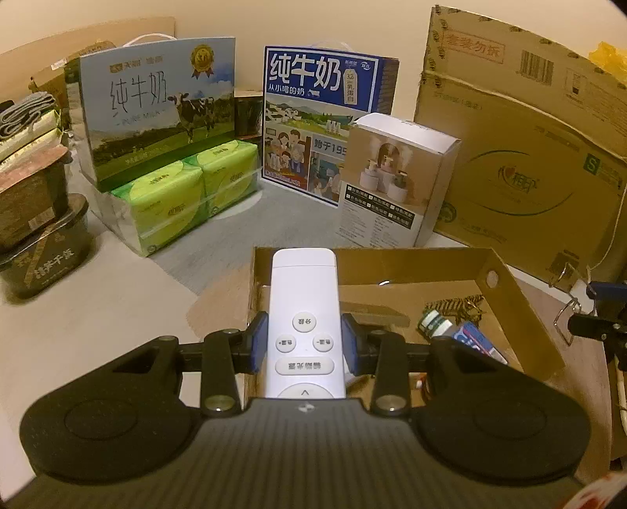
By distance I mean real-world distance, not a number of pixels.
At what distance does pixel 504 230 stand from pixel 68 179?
0.707 meters

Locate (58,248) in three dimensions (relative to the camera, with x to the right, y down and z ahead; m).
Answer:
(-0.355, 0.000, 0.307)

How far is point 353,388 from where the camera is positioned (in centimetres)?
25.9

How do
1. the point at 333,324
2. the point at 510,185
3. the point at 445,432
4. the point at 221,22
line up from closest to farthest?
1. the point at 445,432
2. the point at 333,324
3. the point at 510,185
4. the point at 221,22

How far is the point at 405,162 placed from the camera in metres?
0.337

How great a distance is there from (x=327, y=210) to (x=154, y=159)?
307mm

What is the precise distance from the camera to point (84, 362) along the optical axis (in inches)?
9.43

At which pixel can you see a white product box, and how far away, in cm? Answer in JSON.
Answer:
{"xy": [396, 180], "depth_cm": 35.7}

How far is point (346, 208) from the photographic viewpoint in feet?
1.422

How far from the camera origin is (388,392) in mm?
65

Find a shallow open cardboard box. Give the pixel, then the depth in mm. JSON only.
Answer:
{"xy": [505, 287], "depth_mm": 330}

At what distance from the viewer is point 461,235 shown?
1.556ft

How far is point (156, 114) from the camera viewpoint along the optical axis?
357 mm

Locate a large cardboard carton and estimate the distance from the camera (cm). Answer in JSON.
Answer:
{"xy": [525, 156], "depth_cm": 33.8}

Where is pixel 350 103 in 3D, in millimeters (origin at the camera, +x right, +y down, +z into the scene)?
(69, -227, 417)

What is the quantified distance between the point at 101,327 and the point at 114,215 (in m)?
0.181

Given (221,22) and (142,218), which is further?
(221,22)

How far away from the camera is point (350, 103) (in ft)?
1.362

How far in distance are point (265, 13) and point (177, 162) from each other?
1.047 meters

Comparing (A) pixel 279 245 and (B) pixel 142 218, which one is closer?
(B) pixel 142 218

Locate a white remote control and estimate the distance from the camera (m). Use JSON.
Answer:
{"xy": [303, 313], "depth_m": 0.144}
